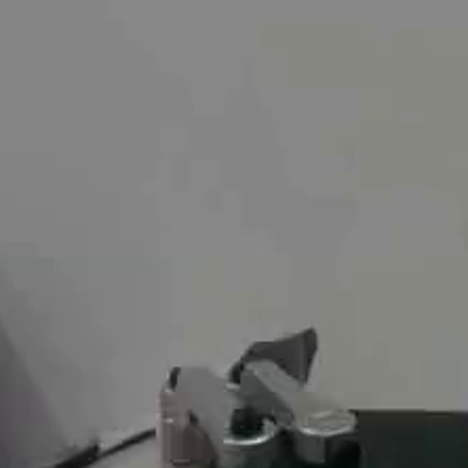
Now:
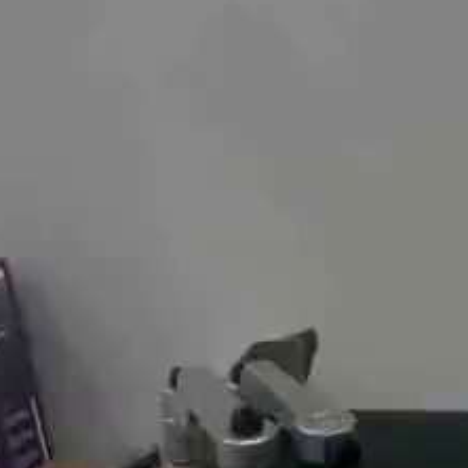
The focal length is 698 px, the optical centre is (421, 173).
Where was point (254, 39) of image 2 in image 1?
[201, 36]
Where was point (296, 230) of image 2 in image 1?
[240, 228]
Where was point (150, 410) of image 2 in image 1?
[91, 405]
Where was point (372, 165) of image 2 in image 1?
[317, 165]
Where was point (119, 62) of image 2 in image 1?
[64, 55]
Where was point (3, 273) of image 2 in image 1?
out of view
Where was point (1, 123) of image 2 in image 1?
out of view
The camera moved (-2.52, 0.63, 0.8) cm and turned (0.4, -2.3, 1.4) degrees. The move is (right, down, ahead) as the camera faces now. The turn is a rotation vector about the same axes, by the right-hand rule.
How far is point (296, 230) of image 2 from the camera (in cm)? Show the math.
In image 1: (240, 228)
Lens distortion: small
With the camera's turn undone = (240, 228) rotated by (-0.4, 2.3, -1.4) degrees = (271, 236)
Shift in x = 271 - 296 = -25 px
Pixels from centre = 271 - 421 = -150 px
Depth = (focal length × move right - pixels from centre × move ahead) / shift = (698 × (-2.52) - (-150) × 0.8) / (-25) = (-1758.96 - (-120)) / (-25) = -1638.96 / (-25) = 65.6 cm
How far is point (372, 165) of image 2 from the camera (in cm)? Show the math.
In image 1: (317, 165)
Lens distortion: small
With the camera's turn undone = (317, 165) rotated by (-0.4, 2.3, -1.4) degrees = (345, 172)
Shift in x = 345 - 372 = -27 px
Pixels from centre = 345 - 421 = -76 px
Depth = (focal length × move right - pixels from centre × move ahead) / shift = (698 × (-2.52) - (-76) × 0.8) / (-27) = (-1758.96 - (-60.8)) / (-27) = -1698.16 / (-27) = 62.9 cm
